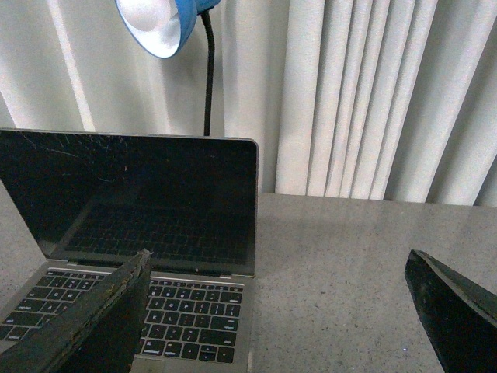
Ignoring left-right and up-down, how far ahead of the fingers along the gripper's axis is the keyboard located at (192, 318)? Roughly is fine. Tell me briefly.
0.16 m in the pointing direction.
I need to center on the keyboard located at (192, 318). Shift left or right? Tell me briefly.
Left.
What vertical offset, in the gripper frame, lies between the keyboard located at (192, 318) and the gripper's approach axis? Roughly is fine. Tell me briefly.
You need 0.24 m down.
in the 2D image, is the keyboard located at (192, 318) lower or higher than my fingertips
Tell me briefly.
In the 2D image, the keyboard located at (192, 318) appears lower than the fingertips.
